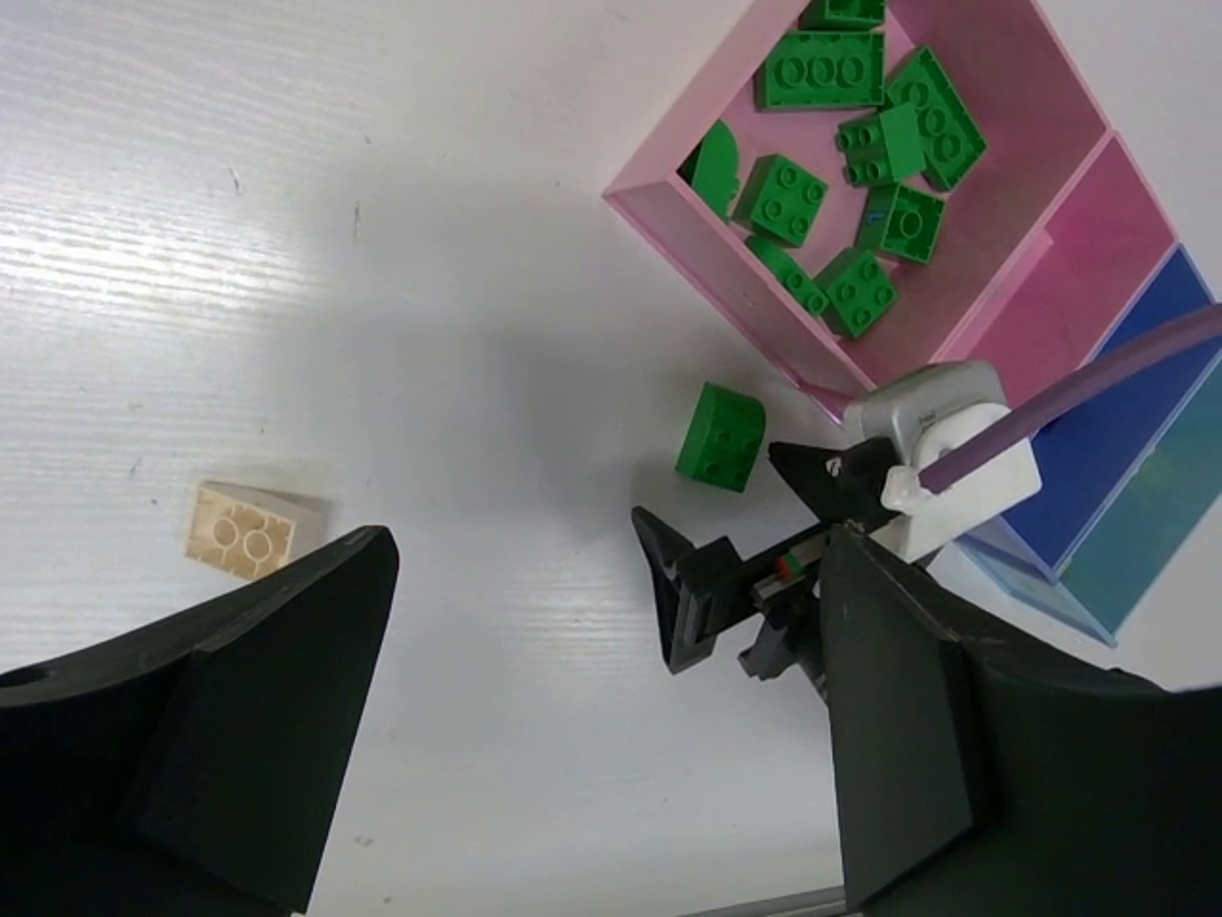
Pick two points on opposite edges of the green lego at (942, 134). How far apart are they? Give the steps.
Actual size ≈ 6.5 cm
Endpoints: (903, 66), (966, 175)
Size in pixels = √((966 − 903)² + (175 − 66)²) = 126 px
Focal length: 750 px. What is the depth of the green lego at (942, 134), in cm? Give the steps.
Depth = focal length × actual size / size in pixels = 750 × 6.5 / 126 = 38.7 cm
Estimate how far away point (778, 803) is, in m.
0.465
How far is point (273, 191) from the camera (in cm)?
29.1
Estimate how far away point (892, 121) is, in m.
0.336
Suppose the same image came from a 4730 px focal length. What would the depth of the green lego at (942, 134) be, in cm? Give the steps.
Depth = focal length × actual size / size in pixels = 4730 × 6.5 / 126 = 244.0 cm
